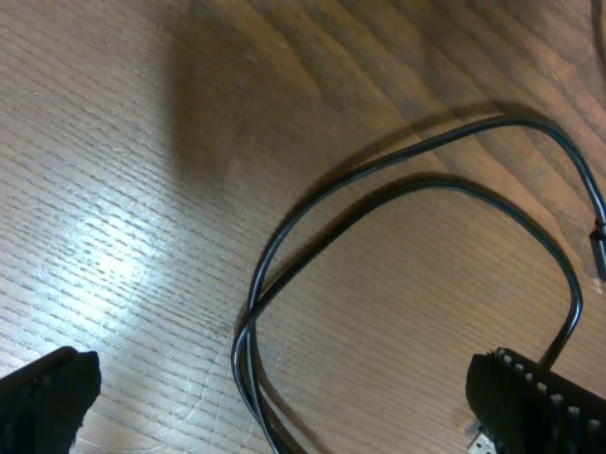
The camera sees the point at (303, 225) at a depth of 18.0 cm.
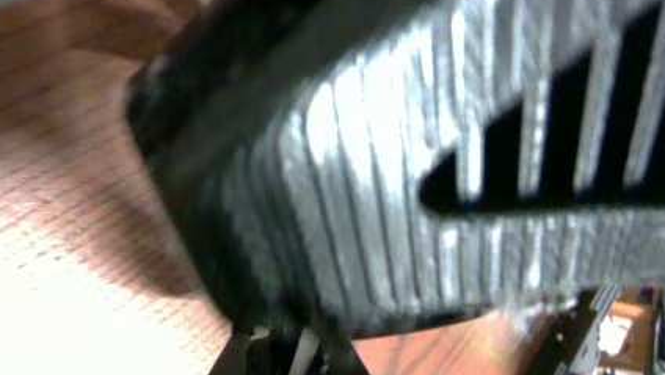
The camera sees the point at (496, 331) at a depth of 38.6 cm.
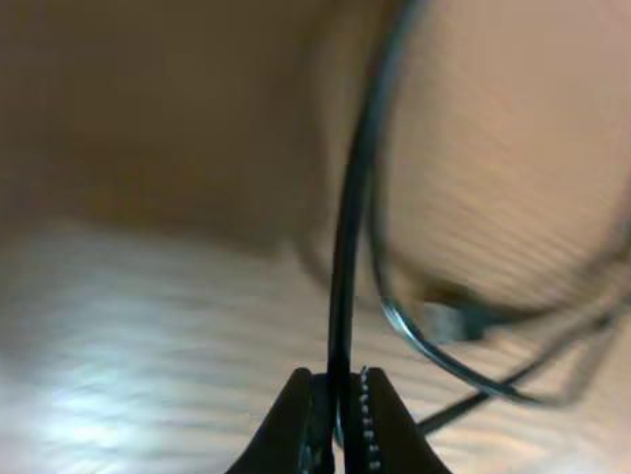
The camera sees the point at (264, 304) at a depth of 12.2 cm.
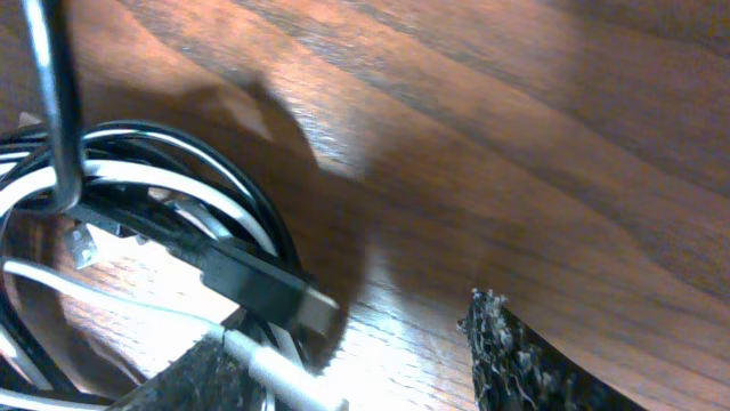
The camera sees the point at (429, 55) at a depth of 8.7 cm.
